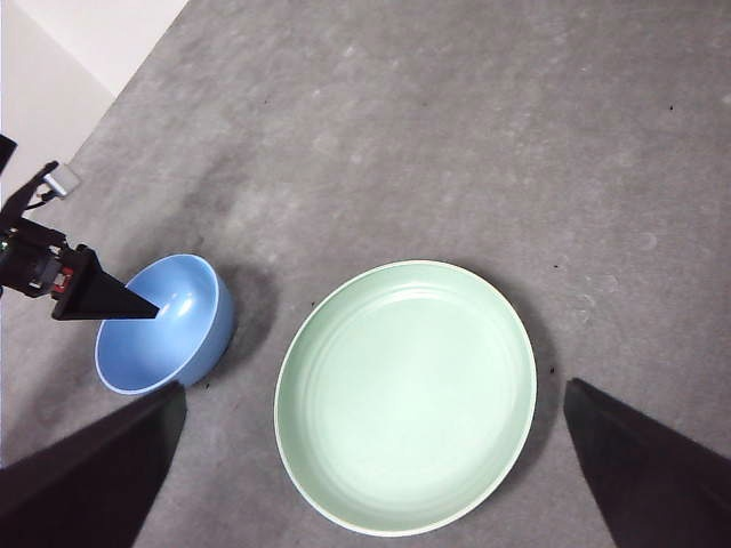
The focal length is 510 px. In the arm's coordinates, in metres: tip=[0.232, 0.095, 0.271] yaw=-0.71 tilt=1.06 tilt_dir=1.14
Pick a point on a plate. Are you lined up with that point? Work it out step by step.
Plate: at (406, 394)
Going straight down, the gripper lands at: (556, 545)
Gap right in the image ≈ -0.085 m
Gap up in the image ≈ 0.102 m
Image right, in the arm's axes = (cos(yaw), sin(yaw)) = (cos(-0.71), sin(-0.71)) = (0.758, -0.652)
Image up, in the arm's axes = (-sin(yaw), cos(yaw)) = (0.652, 0.758)
Move = gap right × image right + gap up × image up = -0.085 × (0.758, -0.652) + 0.102 × (0.652, 0.758) = (0.002, 0.133) m
New position = tip + move = (0.232, 0.095) + (0.002, 0.133) = (0.234, 0.228) m
Length of the move = √(0.002² + 0.133²) = 0.133 m
Lined up (within 0.02 m)? 0.133 ≥ 0.02, so no
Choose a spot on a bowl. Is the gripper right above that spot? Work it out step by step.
Bowl: at (166, 323)
Going straight down, the gripper lands at: (556, 545)
Gap right in the image ≈ -0.325 m
Gap up in the image ≈ 0.206 m
Image right, in the arm's axes = (cos(yaw), sin(yaw)) = (cos(-0.71), sin(-0.71)) = (0.758, -0.652)
Image up, in the arm's axes = (-sin(yaw), cos(yaw)) = (0.652, 0.758)
Move = gap right × image right + gap up × image up = -0.325 × (0.758, -0.652) + 0.206 × (0.652, 0.758) = (-0.112, 0.368) m
New position = tip + move = (0.232, 0.095) + (-0.112, 0.368) = (0.120, 0.463) m
Length of the move = √((-0.112)² + 0.368²) = 0.385 m
Lined up (within 0.02 m)? 0.385 ≥ 0.02, so no
